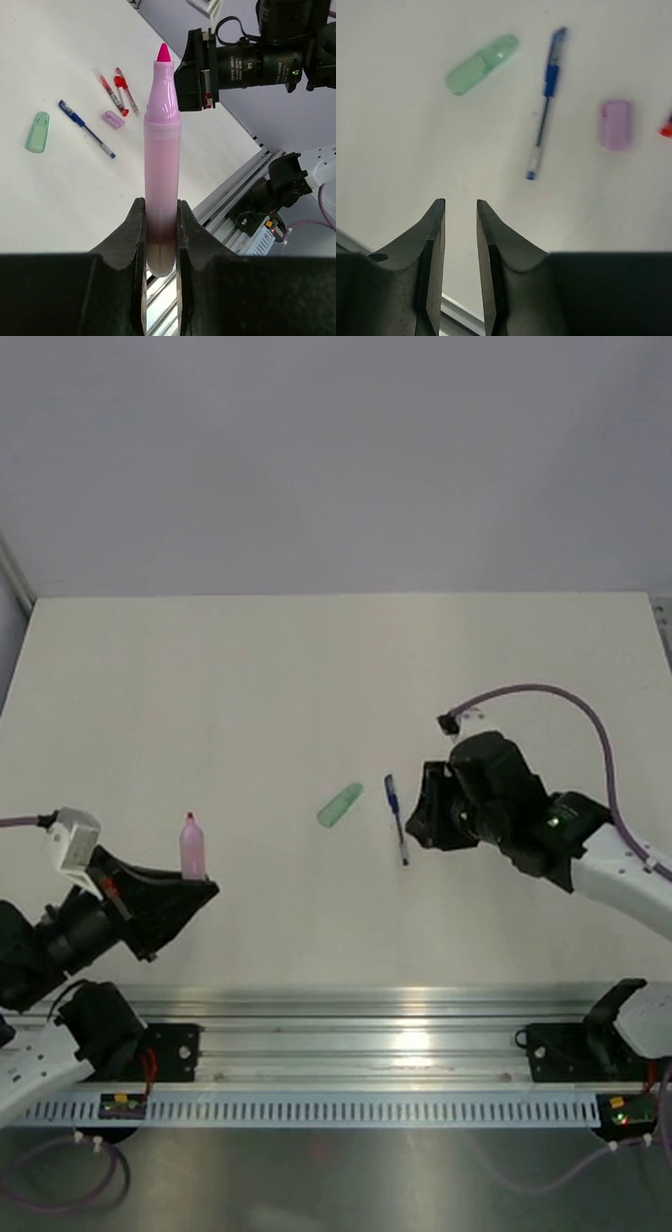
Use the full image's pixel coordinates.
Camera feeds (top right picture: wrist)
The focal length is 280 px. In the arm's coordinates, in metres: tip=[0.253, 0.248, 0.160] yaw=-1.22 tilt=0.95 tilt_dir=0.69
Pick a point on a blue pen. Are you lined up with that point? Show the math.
Blue pen: at (545, 105)
Where the gripper would land if lowered vertically: (522, 190)
Gap right in the image ≈ 0.025 m
Gap up in the image ≈ 0.083 m
Image right, in the arm's axes = (cos(yaw), sin(yaw)) = (cos(-1.22), sin(-1.22)) = (0.344, -0.939)
Image up, in the arm's axes = (-sin(yaw), cos(yaw)) = (0.939, 0.344)
Move = gap right × image right + gap up × image up = 0.025 × (0.344, -0.939) + 0.083 × (0.939, 0.344) = (0.087, 0.005) m
New position = tip + move = (0.253, 0.248) + (0.087, 0.005) = (0.340, 0.253) m
Distance to move = √(0.087² + 0.005²) = 0.087 m
Lined up (within 0.02 m)? 0.087 ≥ 0.02, so no
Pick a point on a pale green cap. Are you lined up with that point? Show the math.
Pale green cap: at (482, 64)
Where the gripper would land if lowered vertically: (522, 190)
Gap right in the image ≈ -0.038 m
Gap up in the image ≈ 0.131 m
Image right, in the arm's axes = (cos(yaw), sin(yaw)) = (cos(-1.22), sin(-1.22)) = (0.344, -0.939)
Image up, in the arm's axes = (-sin(yaw), cos(yaw)) = (0.939, 0.344)
Move = gap right × image right + gap up × image up = -0.038 × (0.344, -0.939) + 0.131 × (0.939, 0.344) = (0.110, 0.081) m
New position = tip + move = (0.253, 0.248) + (0.110, 0.081) = (0.363, 0.329) m
Distance to move = √(0.110² + 0.081²) = 0.137 m
Lined up (within 0.02 m)? 0.137 ≥ 0.02, so no
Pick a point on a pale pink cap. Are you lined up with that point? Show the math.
Pale pink cap: at (617, 124)
Where the gripper would land if lowered vertically: (522, 190)
Gap right in the image ≈ 0.086 m
Gap up in the image ≈ 0.059 m
Image right, in the arm's axes = (cos(yaw), sin(yaw)) = (cos(-1.22), sin(-1.22)) = (0.344, -0.939)
Image up, in the arm's axes = (-sin(yaw), cos(yaw)) = (0.939, 0.344)
Move = gap right × image right + gap up × image up = 0.086 × (0.344, -0.939) + 0.059 × (0.939, 0.344) = (0.085, -0.060) m
New position = tip + move = (0.253, 0.248) + (0.085, -0.060) = (0.338, 0.188) m
Distance to move = √(0.085² + (-0.060)²) = 0.104 m
Lined up (within 0.02 m)? 0.104 ≥ 0.02, so no
